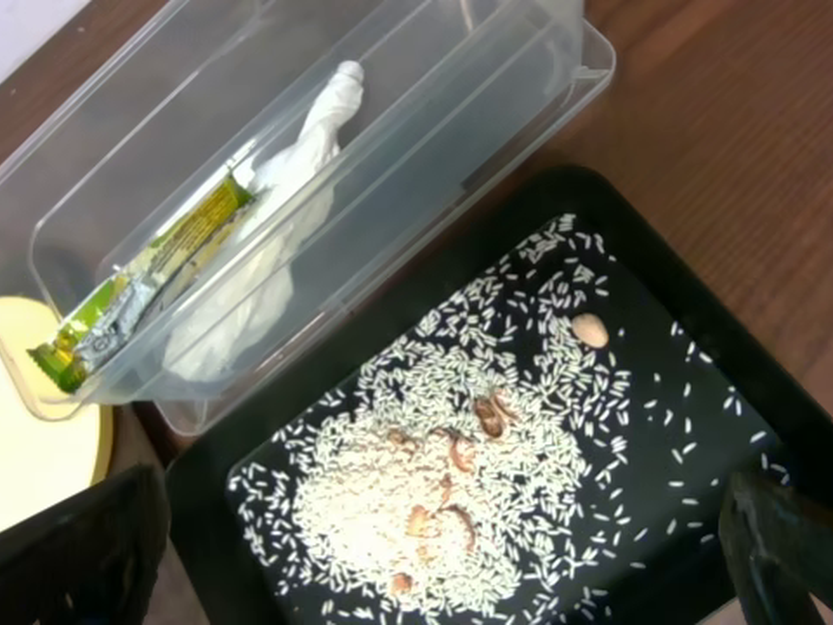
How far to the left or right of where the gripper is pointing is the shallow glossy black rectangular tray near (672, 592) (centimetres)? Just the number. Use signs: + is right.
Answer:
+10.2
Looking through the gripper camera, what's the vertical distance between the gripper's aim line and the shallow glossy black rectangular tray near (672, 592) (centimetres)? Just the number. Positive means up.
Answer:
-14.3
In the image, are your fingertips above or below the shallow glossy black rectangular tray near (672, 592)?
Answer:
above
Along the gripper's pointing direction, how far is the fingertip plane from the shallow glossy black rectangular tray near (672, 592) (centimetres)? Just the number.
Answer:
10.0
